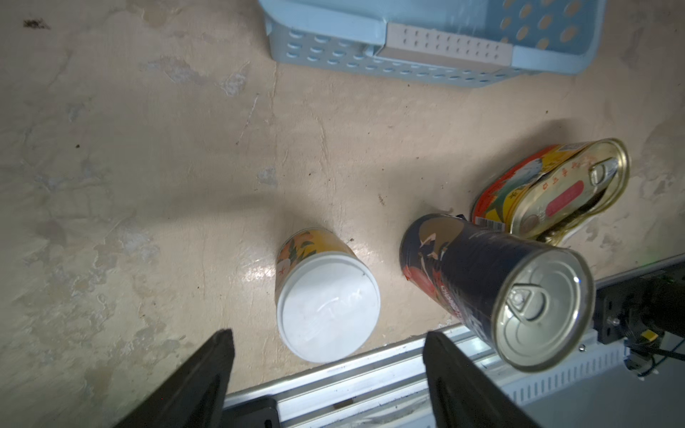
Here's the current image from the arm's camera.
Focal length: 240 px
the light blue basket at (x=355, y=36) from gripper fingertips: 5.2 inches
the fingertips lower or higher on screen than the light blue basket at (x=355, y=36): lower
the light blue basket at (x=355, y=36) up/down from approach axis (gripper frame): 4.2 inches up
